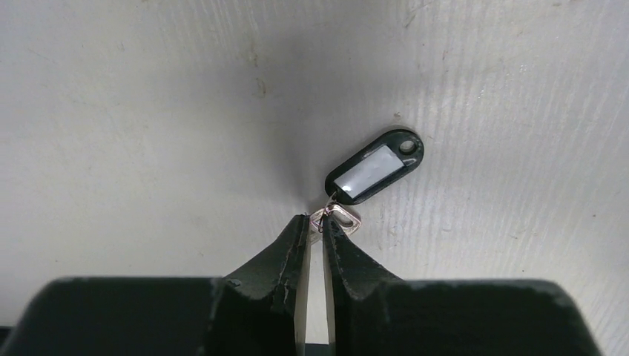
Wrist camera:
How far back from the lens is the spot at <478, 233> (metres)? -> 0.15 metres, roughly.
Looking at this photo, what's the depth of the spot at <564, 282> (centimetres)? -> Depth: 16 centimetres.
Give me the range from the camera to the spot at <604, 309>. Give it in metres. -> Estimated at 0.17 metres.
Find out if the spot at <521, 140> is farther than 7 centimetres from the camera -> Yes.
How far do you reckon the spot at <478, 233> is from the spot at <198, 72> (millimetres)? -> Around 137 millimetres.
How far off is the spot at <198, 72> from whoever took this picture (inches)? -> About 5 inches.
